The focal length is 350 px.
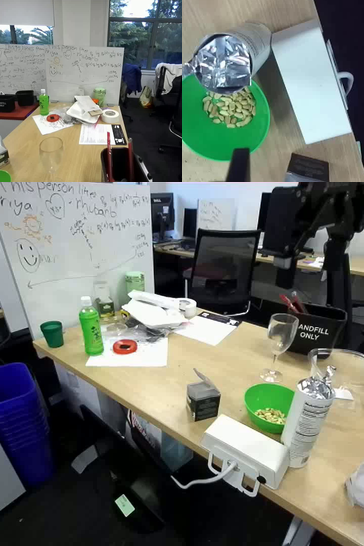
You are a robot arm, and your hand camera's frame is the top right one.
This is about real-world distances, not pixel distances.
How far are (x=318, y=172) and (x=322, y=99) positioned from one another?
0.121 metres

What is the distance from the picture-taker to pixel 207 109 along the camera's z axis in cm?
61.2

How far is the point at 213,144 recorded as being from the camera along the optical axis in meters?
0.585

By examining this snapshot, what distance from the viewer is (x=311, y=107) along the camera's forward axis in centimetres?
53.5

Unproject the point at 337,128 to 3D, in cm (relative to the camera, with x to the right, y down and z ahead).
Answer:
(10.2, 6.0, 54.1)

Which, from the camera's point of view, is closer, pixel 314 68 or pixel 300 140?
pixel 314 68

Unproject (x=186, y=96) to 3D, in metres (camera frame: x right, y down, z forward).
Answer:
(-0.145, 0.010, 0.586)

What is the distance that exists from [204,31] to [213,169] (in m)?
0.253

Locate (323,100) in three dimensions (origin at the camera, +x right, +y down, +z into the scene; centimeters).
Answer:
(7.8, 1.5, 53.1)

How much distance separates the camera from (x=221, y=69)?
1.242 ft

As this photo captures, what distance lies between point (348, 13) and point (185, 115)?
2.777 feet

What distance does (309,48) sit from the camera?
20.15 inches

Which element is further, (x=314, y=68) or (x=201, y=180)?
(x=201, y=180)

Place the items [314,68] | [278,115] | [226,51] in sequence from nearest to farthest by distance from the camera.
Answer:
[226,51] → [314,68] → [278,115]

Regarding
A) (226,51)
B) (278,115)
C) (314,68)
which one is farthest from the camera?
(278,115)

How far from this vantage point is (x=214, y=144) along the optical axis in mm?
585

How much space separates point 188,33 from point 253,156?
240mm

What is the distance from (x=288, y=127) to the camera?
606mm

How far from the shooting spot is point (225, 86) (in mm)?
383

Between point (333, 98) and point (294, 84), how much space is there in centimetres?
6.3

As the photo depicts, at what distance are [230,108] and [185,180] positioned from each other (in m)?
0.178

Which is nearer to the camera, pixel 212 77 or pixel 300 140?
pixel 212 77

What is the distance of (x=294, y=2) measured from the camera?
55.0cm
